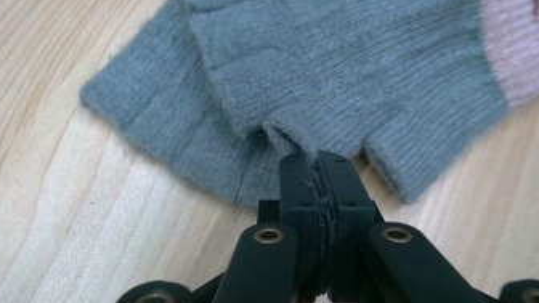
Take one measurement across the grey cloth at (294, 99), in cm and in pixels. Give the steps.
True span ≈ 16.0 cm
Edges: (82, 99), (504, 99)
Span in pixels = 504 - 82 = 422 px
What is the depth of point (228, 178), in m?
0.111
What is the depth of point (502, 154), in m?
0.140
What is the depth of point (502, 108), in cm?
13.6
